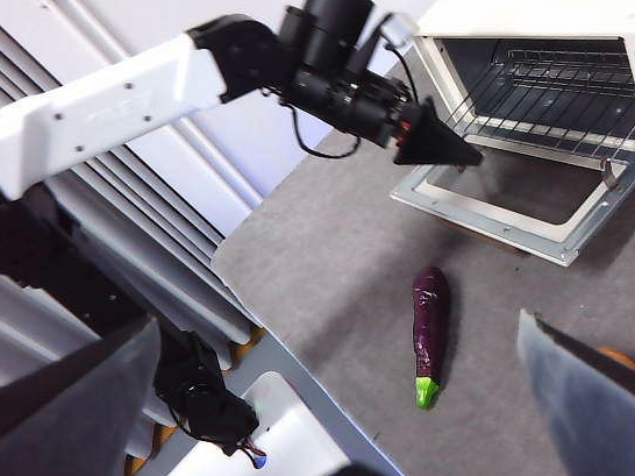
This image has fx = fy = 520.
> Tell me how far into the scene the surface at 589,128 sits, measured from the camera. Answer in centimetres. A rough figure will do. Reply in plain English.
In camera coordinates, the surface at 589,128 has a depth of 62 cm.
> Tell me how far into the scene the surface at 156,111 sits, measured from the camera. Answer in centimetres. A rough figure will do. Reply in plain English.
In camera coordinates, the surface at 156,111 has a depth of 44 cm.
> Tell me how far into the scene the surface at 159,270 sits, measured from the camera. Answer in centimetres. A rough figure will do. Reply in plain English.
In camera coordinates, the surface at 159,270 has a depth of 170 cm.
